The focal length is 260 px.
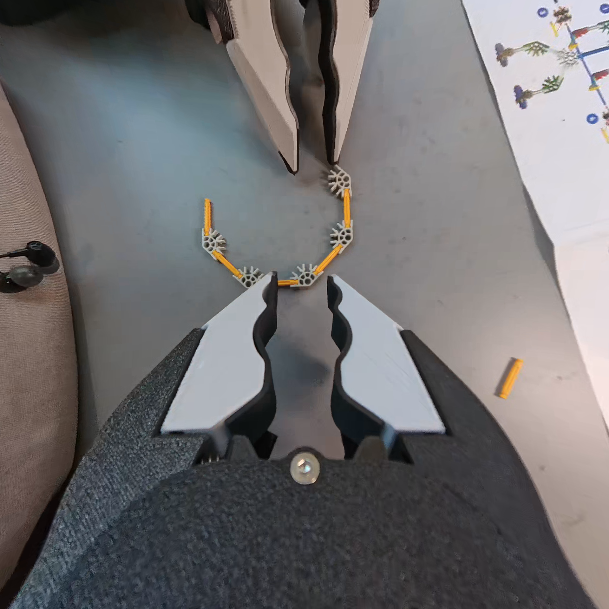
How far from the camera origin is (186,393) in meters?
0.07

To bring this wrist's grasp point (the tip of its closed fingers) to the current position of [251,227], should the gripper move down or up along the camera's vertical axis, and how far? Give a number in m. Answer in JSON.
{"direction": "up", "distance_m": 0.037}

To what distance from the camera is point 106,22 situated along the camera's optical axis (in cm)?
18.5

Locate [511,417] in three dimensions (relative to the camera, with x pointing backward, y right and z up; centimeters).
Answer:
(-15.3, 12.4, -6.8)

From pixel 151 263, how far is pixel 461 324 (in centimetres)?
20.5

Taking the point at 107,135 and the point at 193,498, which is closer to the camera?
the point at 193,498

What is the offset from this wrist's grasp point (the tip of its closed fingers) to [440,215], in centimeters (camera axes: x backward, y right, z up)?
(-1.1, 8.7, 4.3)

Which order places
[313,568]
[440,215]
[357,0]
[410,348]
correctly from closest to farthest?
[313,568], [410,348], [357,0], [440,215]

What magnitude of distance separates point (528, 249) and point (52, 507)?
333 mm

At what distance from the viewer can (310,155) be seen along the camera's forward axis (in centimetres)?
17.1

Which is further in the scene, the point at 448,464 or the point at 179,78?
the point at 179,78

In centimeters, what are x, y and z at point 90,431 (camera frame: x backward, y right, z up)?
(-16.6, -13.9, -8.2)

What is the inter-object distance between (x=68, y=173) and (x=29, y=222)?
45 mm

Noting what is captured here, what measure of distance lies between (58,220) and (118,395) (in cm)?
12.8

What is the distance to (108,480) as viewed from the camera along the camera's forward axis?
0.05 metres

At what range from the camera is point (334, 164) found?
167mm

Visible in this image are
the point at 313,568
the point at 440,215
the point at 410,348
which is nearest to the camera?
the point at 313,568

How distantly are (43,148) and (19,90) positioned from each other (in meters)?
0.05

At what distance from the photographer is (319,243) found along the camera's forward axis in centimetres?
16.7

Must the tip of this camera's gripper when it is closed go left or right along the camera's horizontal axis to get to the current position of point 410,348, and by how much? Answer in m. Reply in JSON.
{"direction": "right", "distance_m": 0.036}

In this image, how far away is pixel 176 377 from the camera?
0.249ft

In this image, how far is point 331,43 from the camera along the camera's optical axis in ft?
0.41

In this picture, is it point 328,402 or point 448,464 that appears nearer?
point 448,464

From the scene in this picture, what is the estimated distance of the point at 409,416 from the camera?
0.07 meters

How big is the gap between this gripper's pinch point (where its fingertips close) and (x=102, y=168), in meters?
0.16

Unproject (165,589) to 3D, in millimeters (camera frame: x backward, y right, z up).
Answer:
(-38, -21, -42)

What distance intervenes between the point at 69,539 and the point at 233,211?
16.4cm
